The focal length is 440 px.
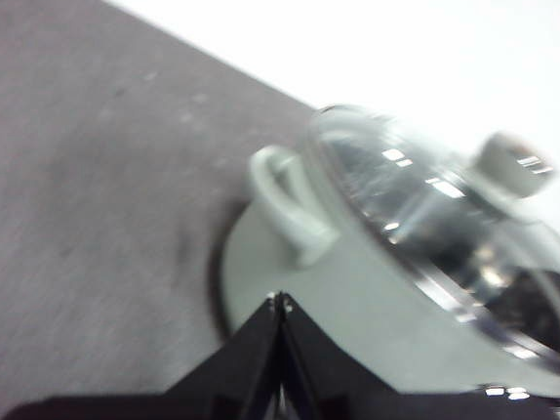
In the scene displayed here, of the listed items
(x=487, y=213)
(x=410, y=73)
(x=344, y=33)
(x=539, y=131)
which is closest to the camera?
(x=487, y=213)

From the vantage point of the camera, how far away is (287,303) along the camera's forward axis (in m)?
0.12

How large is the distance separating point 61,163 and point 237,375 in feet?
1.04

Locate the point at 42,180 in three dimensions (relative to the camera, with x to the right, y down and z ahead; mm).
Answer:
(-173, -22, 325)

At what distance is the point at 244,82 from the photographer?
71.6cm

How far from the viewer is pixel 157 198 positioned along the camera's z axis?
0.38 meters

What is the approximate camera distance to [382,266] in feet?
0.70

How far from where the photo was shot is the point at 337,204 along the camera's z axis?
232mm

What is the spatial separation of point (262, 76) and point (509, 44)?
0.44 metres

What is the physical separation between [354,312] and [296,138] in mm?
446

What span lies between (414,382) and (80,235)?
23.0 cm

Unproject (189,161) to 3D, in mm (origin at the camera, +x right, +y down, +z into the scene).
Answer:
(-91, -49, 449)

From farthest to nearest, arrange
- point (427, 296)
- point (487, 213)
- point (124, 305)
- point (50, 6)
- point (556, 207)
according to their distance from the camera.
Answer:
point (556, 207), point (50, 6), point (487, 213), point (124, 305), point (427, 296)

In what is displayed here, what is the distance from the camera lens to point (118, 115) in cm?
44.9

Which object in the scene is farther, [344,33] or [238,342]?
[344,33]

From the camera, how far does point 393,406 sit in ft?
0.18

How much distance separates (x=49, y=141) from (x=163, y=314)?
182mm

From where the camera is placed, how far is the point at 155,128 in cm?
46.8

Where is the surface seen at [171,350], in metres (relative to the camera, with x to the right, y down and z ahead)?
(-0.067, 0.087, 0.273)

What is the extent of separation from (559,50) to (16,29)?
2.839 ft

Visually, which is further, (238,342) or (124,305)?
(124,305)

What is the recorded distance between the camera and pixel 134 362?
0.26 meters
